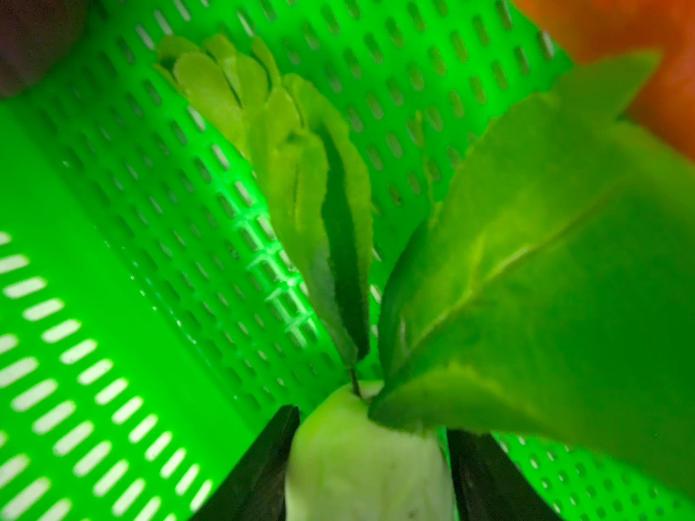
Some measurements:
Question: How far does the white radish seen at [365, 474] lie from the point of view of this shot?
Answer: 66 millimetres

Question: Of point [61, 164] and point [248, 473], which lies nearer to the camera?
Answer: Point [248, 473]

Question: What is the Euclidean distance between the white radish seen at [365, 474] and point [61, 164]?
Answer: 126 millimetres

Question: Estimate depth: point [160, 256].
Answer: 107 millimetres

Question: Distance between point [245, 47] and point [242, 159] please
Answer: 30 millimetres

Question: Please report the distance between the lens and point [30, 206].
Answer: 104 millimetres

